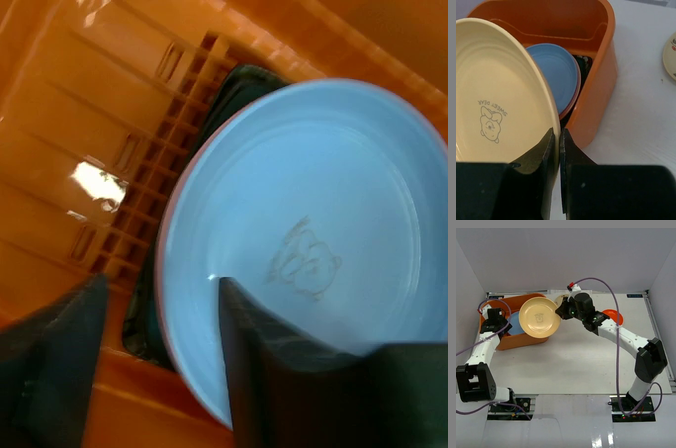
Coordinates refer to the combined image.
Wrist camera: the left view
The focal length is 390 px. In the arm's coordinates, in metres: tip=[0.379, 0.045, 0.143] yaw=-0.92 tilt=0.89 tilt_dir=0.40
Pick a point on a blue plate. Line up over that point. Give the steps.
Blue plate: at (330, 237)
Spot straight below the gripper: (122, 261)
Offset right in the picture ≈ 0.116 m
Offset up in the picture ≈ 0.016 m
Picture right, in the arm's axes = (cos(yaw), sin(yaw)) = (cos(-0.92), sin(-0.92)) = (0.606, -0.796)
Picture up, in the arm's axes = (-sin(yaw), cos(yaw)) = (0.796, 0.606)
Move = offset right × picture right + offset up × picture up = 0.116 × (0.606, -0.796) + 0.016 × (0.796, 0.606) = (0.083, -0.083) m
Target = tip + move = (0.379, 0.045) + (0.083, -0.083) = (0.462, -0.038) m
Distance to move = √(0.083² + (-0.083)²) = 0.117 m
Lined up before the move (within 0.02 m)? 0.117 ≥ 0.02, so no
